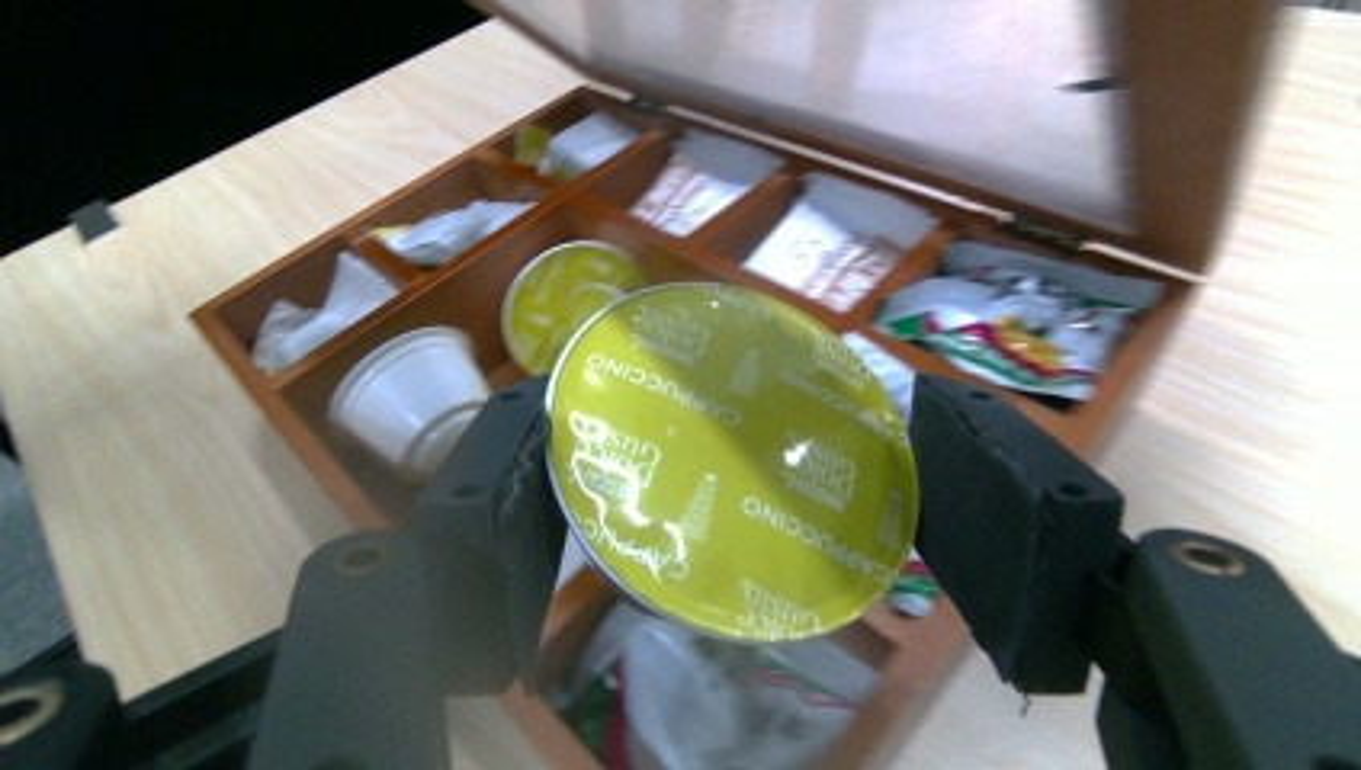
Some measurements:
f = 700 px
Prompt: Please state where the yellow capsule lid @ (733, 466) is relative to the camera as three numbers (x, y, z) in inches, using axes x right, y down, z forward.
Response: 0.3, 0.4, 3.4

